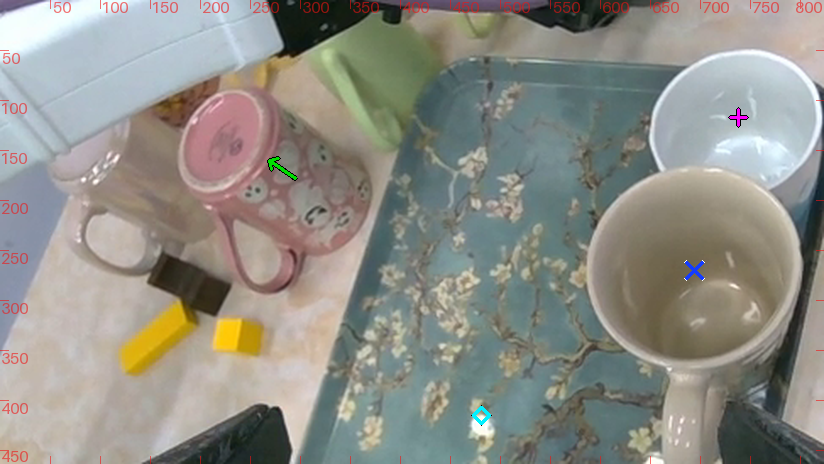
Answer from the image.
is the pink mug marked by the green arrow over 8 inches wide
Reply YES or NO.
NO.
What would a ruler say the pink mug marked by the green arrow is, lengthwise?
Roughly 5.3 inches.
